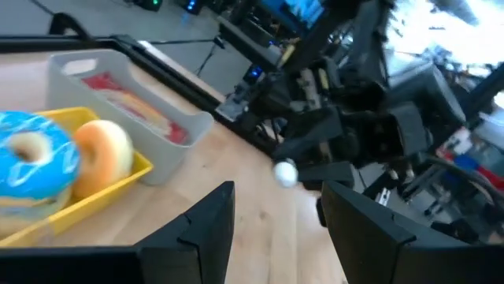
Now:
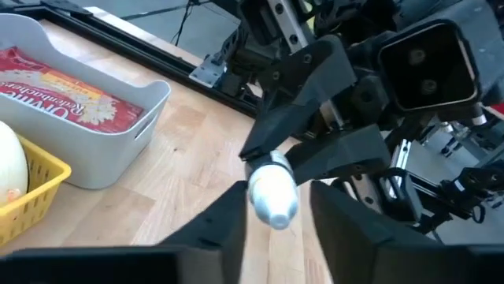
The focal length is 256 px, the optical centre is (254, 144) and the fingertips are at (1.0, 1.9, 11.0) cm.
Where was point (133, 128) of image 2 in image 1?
[185, 144]
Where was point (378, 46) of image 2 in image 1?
[360, 118]
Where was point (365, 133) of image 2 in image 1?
[342, 164]
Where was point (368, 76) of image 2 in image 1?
[351, 132]
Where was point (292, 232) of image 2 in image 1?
[288, 246]
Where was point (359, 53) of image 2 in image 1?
[348, 119]
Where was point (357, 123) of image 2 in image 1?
[339, 158]
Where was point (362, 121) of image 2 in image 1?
[343, 158]
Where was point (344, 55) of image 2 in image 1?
[338, 119]
